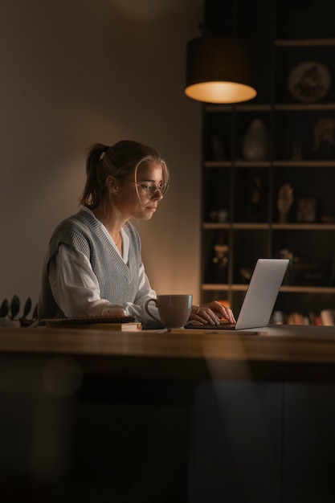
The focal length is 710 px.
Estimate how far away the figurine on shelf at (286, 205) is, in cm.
534.0
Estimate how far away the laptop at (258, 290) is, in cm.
200.4
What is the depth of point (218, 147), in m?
5.39
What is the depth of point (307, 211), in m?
5.39
